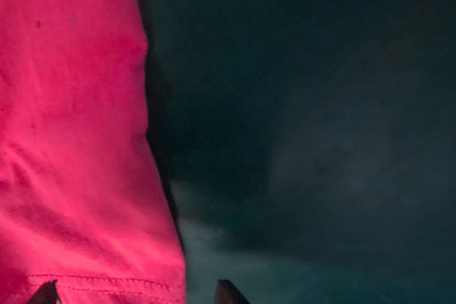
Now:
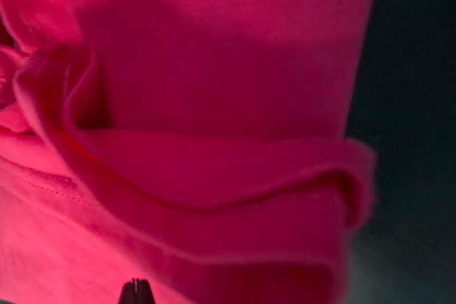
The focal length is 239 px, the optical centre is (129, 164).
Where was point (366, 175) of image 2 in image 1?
moved
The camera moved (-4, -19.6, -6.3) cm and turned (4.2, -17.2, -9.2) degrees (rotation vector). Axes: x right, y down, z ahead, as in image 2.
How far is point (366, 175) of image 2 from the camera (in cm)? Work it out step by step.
Same point in image 1: it moved, so can't triangulate
Depth ≈ 6.6 cm
